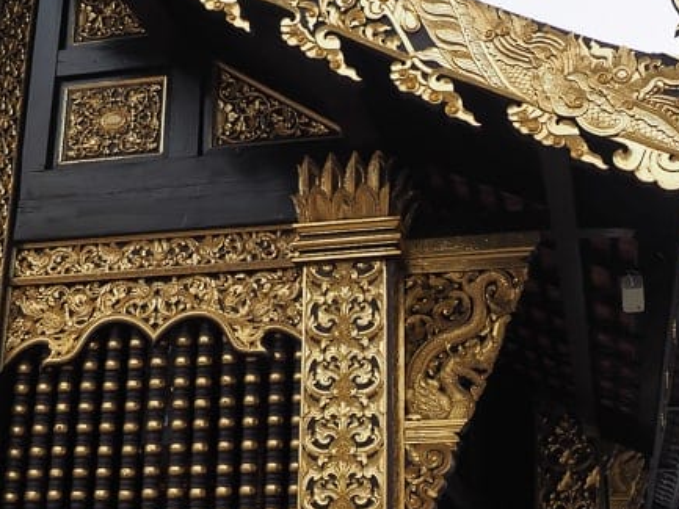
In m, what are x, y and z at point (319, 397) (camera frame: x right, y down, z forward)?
(-0.08, 0.55, 4.15)

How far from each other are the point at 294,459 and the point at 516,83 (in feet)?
5.74

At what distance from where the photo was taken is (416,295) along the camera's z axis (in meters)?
4.33

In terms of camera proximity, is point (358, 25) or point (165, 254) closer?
point (358, 25)

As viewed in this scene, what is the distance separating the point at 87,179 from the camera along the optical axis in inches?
195

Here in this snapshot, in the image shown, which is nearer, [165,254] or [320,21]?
[320,21]

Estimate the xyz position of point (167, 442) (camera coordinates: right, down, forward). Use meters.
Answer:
(-0.71, 0.78, 4.49)

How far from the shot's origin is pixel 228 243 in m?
4.63

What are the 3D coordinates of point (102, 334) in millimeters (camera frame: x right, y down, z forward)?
(-1028, 350, 4753)

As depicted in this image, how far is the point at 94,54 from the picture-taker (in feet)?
17.1

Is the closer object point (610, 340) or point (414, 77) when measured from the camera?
point (414, 77)

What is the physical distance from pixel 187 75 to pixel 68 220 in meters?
0.83

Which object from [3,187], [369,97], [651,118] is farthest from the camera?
[3,187]

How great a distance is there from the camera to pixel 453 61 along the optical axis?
3599mm

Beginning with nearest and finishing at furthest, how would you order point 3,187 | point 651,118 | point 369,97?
1. point 651,118
2. point 369,97
3. point 3,187

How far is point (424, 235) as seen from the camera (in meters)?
4.40

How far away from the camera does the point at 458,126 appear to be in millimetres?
3885

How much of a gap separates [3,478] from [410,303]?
192 centimetres

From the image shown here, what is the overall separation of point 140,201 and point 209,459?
117 centimetres

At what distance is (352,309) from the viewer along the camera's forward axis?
424 centimetres

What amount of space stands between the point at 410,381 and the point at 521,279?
1.90 ft

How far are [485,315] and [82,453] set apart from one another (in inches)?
70.3

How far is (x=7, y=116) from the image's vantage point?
5197mm
